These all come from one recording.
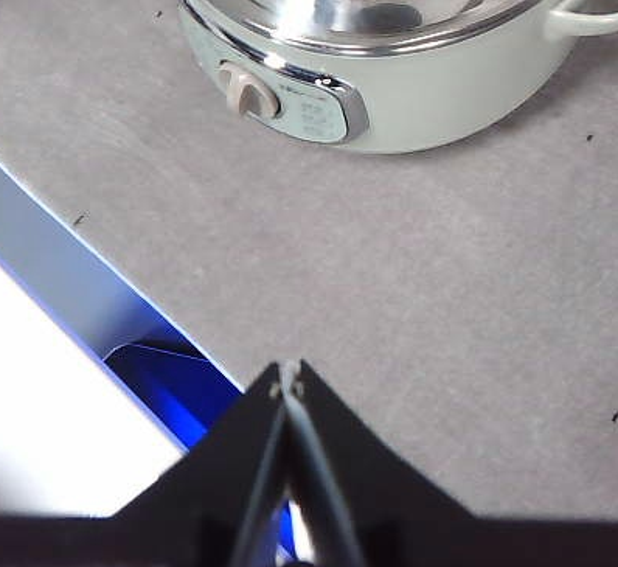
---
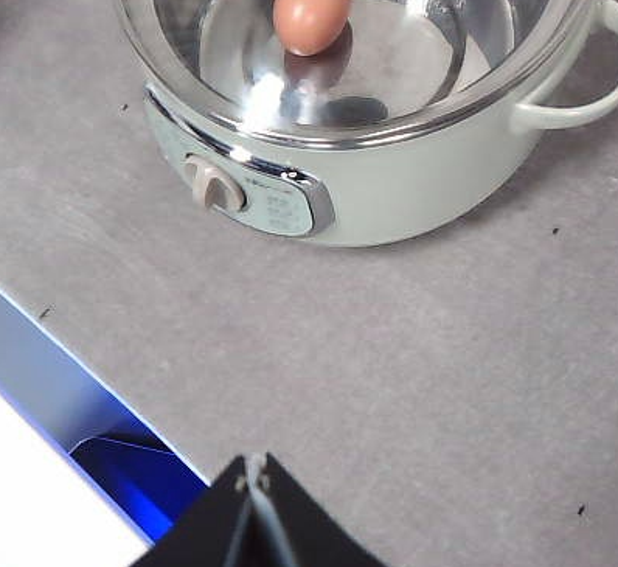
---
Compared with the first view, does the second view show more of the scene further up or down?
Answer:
Up.
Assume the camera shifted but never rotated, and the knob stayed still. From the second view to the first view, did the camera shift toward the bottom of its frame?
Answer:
Yes.
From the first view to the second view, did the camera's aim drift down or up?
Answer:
Up.
